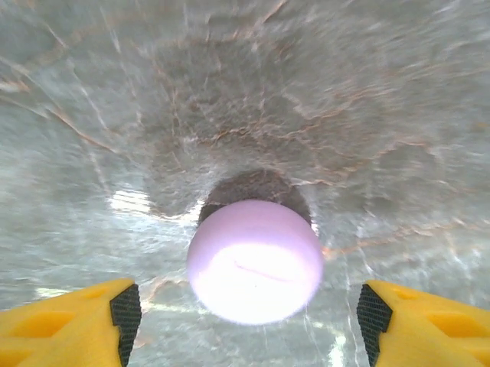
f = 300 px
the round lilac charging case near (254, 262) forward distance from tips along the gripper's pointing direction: 0.008 m
